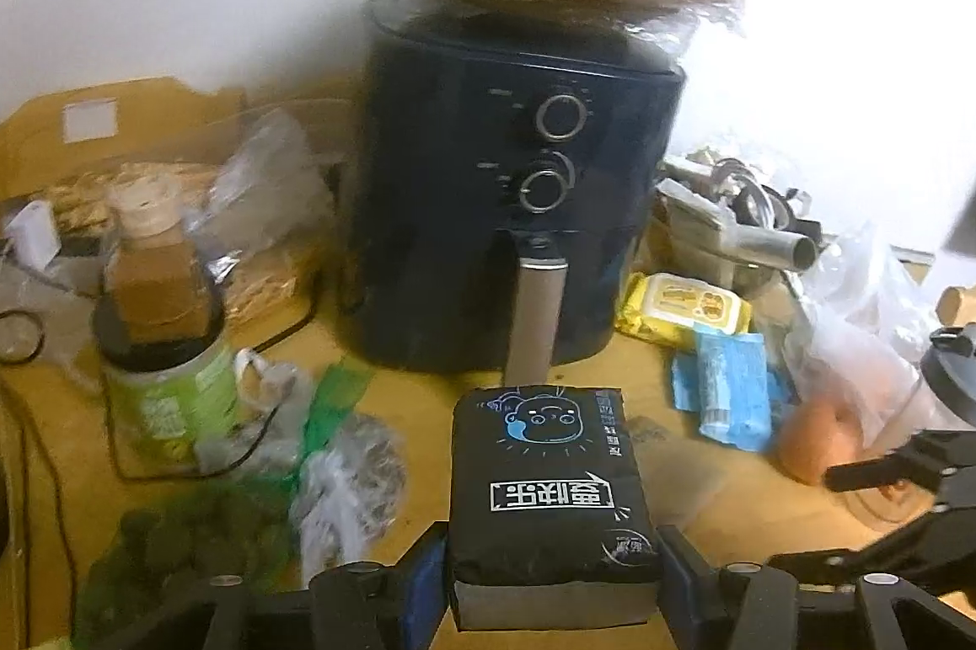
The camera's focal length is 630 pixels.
Can the hand, opened 2.3 centimetres, get around the black tissue pack? (yes/no)
no

Depth comparison between the yellow table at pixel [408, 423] and the black tissue pack: which is farther?
the yellow table

Measure how far the yellow table and the black tissue pack at pixel [552, 491] are from each other. (Unit: centimetres)
35.1 centimetres

